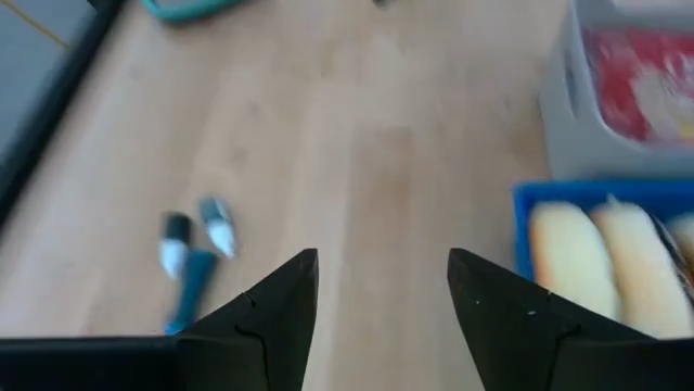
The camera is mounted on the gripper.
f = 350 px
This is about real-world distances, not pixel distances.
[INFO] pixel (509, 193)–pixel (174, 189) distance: 0.279 metres.
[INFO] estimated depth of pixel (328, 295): 0.252 metres.
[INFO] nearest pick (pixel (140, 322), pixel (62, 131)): Pixel (140, 322).
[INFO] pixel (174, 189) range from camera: 0.307 metres.
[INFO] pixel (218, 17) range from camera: 0.394 metres.
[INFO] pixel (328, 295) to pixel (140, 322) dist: 0.144 metres.
